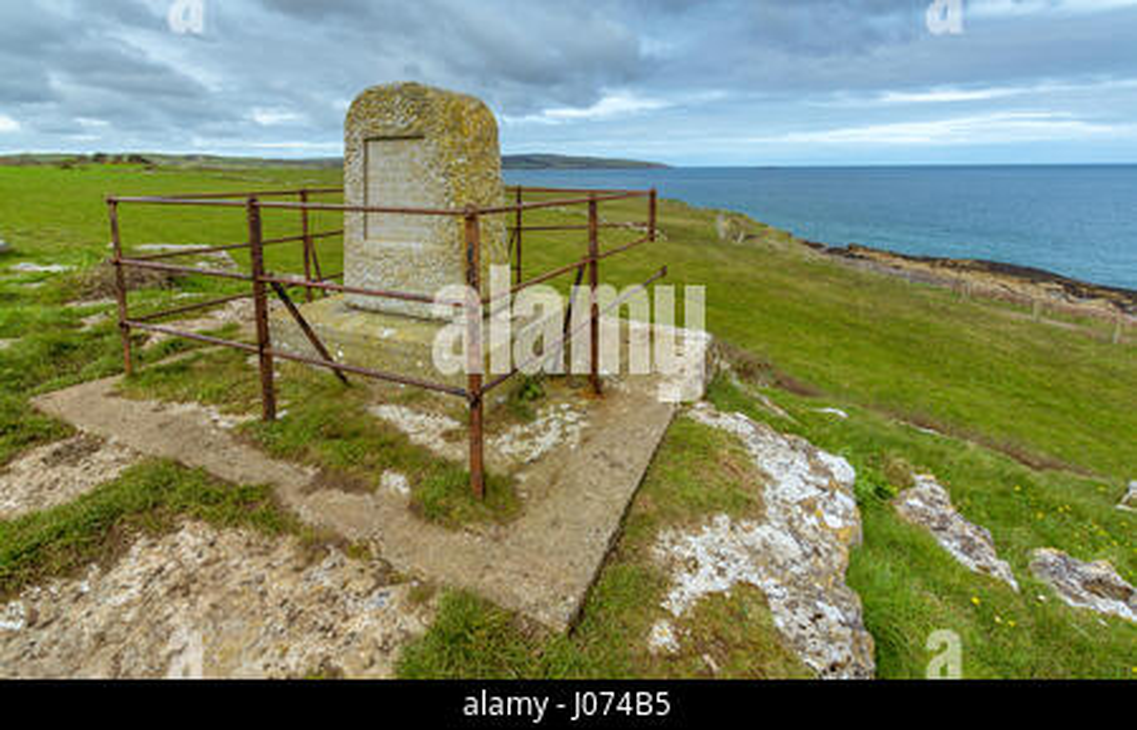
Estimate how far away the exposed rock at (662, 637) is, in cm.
295.9
